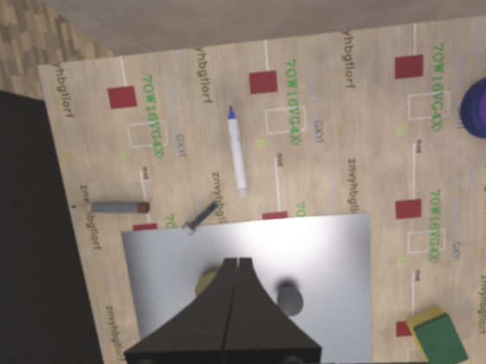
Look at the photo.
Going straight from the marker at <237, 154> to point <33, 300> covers 52.1cm.
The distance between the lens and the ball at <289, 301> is 33.5cm.
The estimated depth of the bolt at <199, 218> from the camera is 35.7cm.
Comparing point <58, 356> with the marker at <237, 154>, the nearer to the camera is the marker at <237, 154>.
